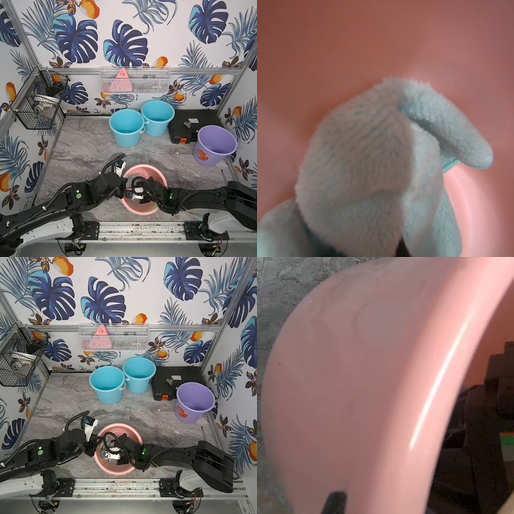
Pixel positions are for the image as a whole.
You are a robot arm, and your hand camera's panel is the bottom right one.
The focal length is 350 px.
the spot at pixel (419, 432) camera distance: 7 cm
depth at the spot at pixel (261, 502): 26 cm
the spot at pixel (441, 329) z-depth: 7 cm
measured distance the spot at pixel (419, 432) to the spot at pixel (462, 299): 3 cm
